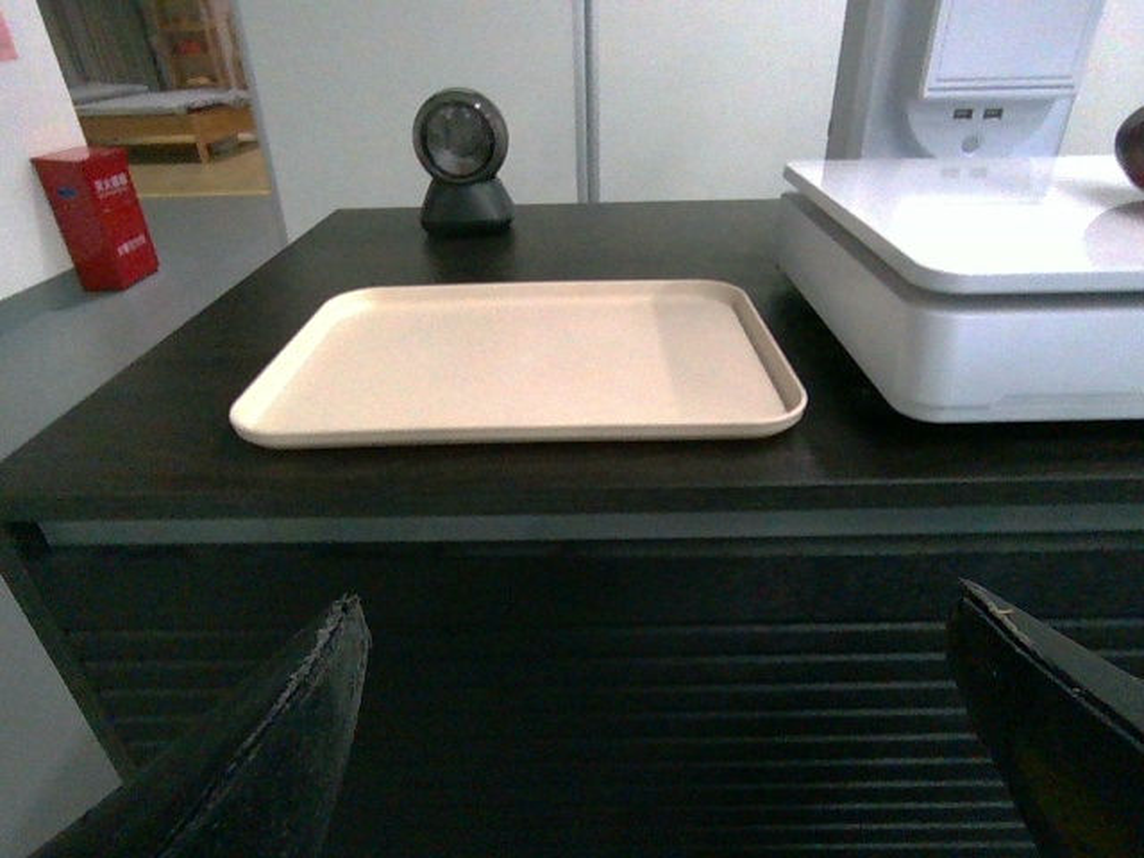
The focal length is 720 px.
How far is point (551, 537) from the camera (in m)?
0.344
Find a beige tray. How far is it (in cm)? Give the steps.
Pixel: (610, 358)
Endpoints: (266, 368), (784, 357)
Size in pixels = √((784 - 266)² + (368 - 357)²) = 518 px
Actual size ≈ 30.7 cm
Distance from the camera = focal length · actual size / size in pixels = 720 · 30.7 / 518 = 42.7 cm
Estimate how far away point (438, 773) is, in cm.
41.1
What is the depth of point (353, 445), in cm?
37.0
